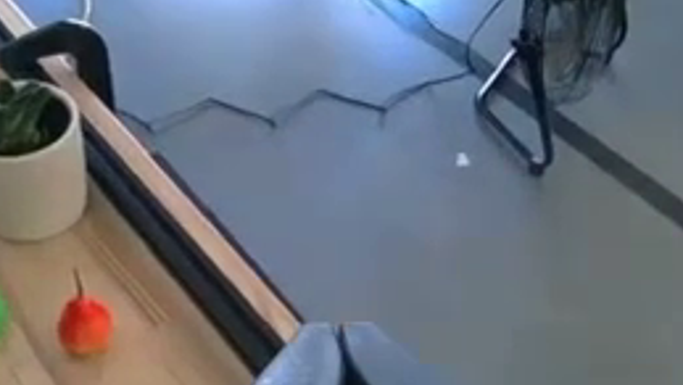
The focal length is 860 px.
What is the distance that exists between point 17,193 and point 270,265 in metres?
1.184

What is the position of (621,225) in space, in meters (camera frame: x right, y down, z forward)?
(0.591, 0.072, 1.874)

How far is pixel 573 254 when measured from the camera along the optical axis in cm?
179.4

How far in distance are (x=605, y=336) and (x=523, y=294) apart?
0.167 metres

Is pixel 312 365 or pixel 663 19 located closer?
pixel 312 365

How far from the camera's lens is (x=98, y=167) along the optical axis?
0.576 meters

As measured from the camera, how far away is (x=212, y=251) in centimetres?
53.4

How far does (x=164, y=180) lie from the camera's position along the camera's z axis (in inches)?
22.69

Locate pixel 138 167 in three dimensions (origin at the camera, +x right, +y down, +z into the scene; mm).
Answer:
(-140, -17, 578)

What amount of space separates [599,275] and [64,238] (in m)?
1.411

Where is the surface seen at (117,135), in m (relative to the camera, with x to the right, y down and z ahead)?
(-0.161, -0.040, 0.598)

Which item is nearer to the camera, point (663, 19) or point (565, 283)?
point (565, 283)

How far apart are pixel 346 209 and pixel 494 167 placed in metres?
0.375

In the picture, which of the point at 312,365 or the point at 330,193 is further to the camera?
the point at 330,193

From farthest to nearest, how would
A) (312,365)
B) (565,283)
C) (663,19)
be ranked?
(663,19) → (565,283) → (312,365)

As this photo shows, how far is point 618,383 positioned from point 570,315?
160 mm

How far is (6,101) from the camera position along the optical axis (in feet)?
1.699

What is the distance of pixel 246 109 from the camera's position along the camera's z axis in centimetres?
201.3

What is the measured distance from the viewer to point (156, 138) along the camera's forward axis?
6.249 feet

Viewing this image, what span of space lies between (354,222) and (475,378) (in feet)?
1.381

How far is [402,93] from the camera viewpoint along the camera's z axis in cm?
211.5

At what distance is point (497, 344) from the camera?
5.284 ft

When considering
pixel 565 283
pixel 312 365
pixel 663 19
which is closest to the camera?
pixel 312 365
